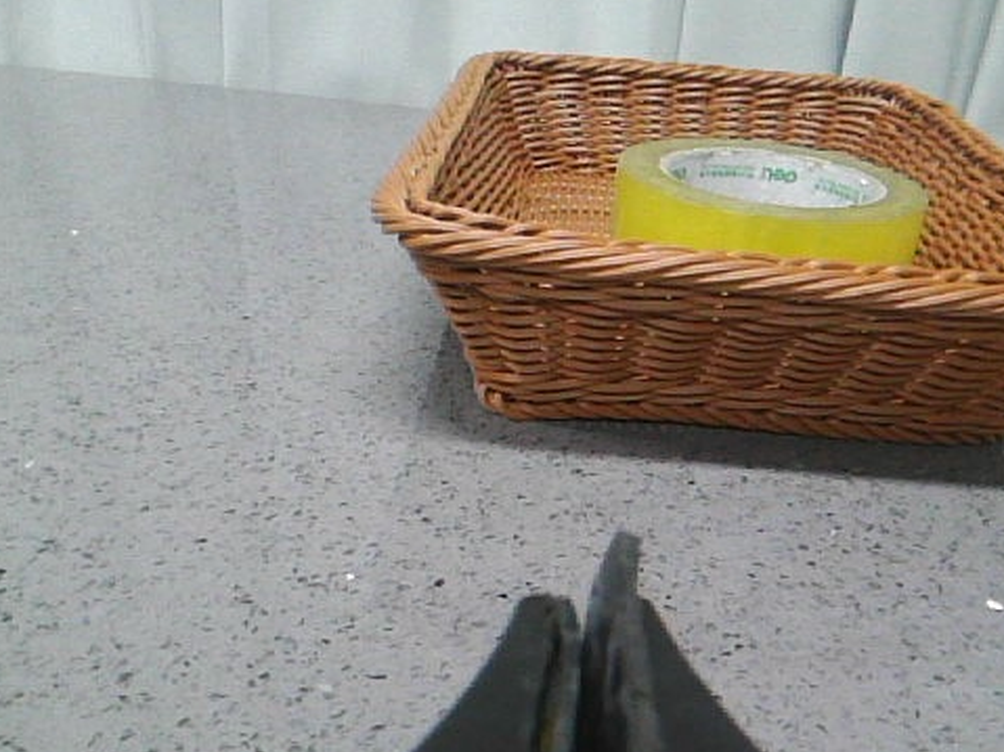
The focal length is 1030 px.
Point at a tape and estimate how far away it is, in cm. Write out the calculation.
Position in the image: (699, 202)
Edges: (616, 185), (925, 210)
Apparent size = √((925 − 616)² + (210 − 185)²) = 310 px
Real size ≈ 10.3 cm
Distance = focal length × real size ÷ apparent size = 1030 × 10.3 ÷ 310 = 34.2 cm
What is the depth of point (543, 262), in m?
0.263
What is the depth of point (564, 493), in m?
0.285
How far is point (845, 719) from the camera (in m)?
0.215
